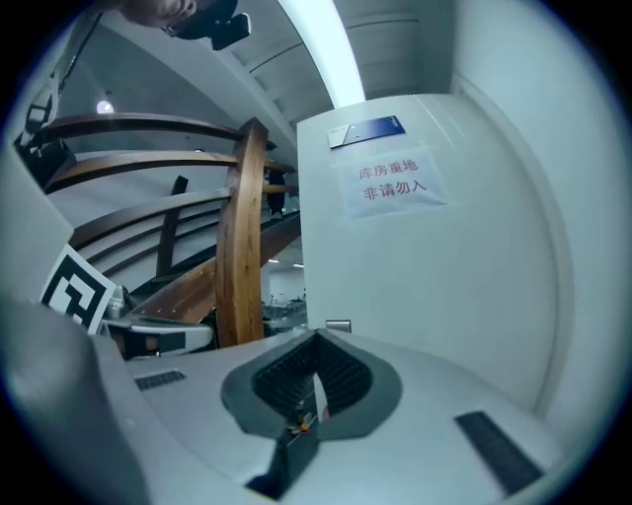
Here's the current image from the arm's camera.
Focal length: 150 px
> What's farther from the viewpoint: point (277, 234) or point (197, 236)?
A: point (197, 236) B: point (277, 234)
A
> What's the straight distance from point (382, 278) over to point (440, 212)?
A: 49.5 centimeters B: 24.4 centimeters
B
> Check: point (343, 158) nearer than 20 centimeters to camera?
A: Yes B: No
B
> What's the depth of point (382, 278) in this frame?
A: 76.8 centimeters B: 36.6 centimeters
B
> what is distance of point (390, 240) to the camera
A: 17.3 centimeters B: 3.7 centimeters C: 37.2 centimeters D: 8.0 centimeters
C
